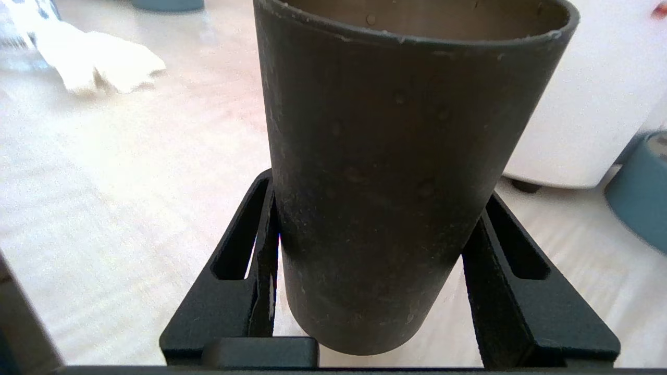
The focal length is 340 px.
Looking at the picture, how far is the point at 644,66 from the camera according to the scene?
22.3cm

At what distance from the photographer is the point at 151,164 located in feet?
0.929

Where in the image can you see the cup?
[406,171]

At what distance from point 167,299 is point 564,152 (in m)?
0.296

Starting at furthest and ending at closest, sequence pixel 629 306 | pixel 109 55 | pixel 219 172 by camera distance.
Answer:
pixel 109 55, pixel 219 172, pixel 629 306

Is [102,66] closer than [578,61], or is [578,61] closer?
[578,61]

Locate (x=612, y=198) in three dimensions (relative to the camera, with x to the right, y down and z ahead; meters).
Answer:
(0.236, 0.007, 0.287)

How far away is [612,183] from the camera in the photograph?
29.2cm

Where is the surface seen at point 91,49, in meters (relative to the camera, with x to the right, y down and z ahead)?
(-0.278, -0.161, 0.385)

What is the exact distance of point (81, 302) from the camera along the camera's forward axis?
183 millimetres

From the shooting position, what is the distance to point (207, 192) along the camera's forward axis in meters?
0.261

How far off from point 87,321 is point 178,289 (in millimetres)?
45

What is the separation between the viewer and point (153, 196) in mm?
253

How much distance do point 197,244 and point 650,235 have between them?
0.331m

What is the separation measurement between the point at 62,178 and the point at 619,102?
41.5 centimetres

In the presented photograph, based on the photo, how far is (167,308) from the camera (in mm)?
183

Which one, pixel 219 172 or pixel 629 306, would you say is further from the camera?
pixel 219 172

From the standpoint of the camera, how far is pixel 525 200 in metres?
0.285
